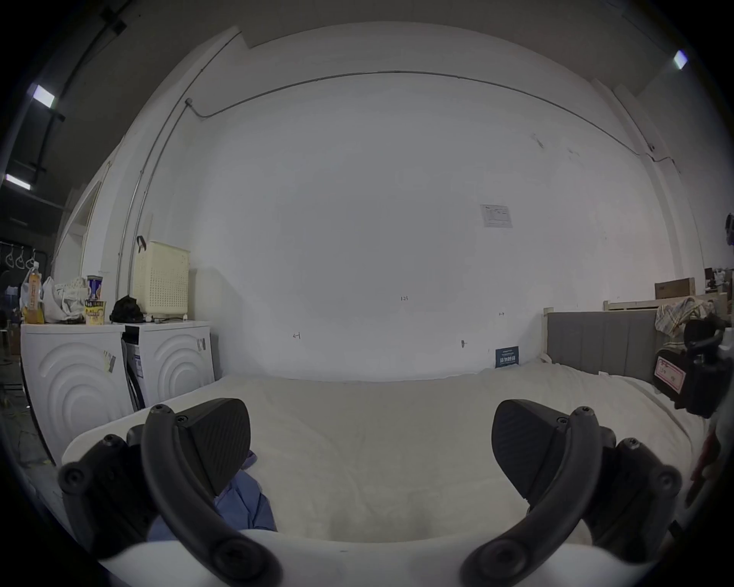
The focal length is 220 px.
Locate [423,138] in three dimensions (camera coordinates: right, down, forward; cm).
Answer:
(41.7, -116.1, 131.6)

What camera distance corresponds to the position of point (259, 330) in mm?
1287

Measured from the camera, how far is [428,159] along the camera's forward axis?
1.299m

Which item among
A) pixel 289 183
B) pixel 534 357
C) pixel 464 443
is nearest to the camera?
pixel 464 443

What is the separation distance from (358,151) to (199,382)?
72.86 inches

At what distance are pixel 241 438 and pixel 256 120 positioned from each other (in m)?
2.431

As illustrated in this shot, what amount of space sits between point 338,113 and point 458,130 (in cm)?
98.5

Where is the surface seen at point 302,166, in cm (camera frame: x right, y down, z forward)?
(-47.5, -93.3, 136.4)

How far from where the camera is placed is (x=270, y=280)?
1308 mm

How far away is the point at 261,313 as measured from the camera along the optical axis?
4.252ft

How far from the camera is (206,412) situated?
5.7 cm

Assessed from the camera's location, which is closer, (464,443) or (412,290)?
(464,443)

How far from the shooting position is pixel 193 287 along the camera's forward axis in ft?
4.472

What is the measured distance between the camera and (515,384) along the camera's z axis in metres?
0.820

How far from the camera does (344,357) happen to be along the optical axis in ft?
4.036

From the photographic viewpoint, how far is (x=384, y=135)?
4.392 ft

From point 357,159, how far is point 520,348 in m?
1.681

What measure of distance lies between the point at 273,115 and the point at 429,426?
2507mm

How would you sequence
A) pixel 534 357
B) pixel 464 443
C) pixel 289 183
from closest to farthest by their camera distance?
pixel 464 443 → pixel 534 357 → pixel 289 183

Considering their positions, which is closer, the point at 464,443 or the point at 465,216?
the point at 464,443

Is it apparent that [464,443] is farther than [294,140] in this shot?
No

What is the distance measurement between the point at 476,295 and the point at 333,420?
1.033 m

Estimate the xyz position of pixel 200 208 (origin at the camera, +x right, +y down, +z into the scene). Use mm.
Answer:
(-1436, -742, 1420)
